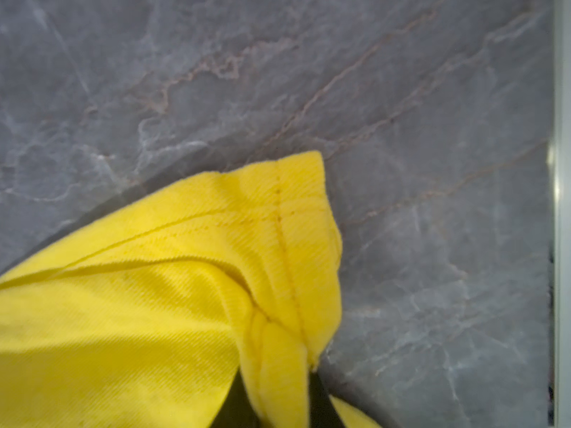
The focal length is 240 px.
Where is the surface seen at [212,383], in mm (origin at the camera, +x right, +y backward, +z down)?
(-29, -96, 63)

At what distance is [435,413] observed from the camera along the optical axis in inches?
4.97

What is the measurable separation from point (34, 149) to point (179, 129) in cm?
5.3

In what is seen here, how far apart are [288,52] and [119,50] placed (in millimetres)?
51

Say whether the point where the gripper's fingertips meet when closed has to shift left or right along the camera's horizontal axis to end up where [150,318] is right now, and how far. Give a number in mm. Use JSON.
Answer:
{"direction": "left", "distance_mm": 47}

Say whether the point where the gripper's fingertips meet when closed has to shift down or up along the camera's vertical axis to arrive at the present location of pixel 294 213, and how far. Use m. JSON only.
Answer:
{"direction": "up", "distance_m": 0.049}

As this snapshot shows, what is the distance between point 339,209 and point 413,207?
0.084 ft

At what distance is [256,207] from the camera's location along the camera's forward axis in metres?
0.080

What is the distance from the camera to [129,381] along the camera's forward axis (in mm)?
97

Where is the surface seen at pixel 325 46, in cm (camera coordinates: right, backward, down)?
(1.1, -6.9, -4.5)

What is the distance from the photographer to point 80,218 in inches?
3.44

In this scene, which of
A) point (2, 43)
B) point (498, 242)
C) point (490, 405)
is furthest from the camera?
point (490, 405)

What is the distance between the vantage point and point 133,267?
8.6 centimetres

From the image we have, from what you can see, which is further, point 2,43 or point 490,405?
point 490,405

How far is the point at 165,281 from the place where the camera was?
86 mm

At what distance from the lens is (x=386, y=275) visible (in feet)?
0.318

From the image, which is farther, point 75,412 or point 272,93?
point 75,412

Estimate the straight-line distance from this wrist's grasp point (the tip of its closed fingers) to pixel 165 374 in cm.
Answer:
4.6

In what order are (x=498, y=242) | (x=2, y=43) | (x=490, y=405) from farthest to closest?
(x=490, y=405), (x=498, y=242), (x=2, y=43)

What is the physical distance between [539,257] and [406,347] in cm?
5.9

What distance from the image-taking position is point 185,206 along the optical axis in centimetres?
8.1

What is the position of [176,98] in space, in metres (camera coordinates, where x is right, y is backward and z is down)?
(-0.034, -0.073, -0.034)

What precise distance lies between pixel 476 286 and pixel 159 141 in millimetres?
128

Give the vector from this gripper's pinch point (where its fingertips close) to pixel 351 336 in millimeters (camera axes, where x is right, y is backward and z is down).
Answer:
(34, -13, 1)

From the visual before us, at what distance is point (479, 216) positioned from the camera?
8.8cm

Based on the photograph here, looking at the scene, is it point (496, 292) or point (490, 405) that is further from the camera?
point (490, 405)
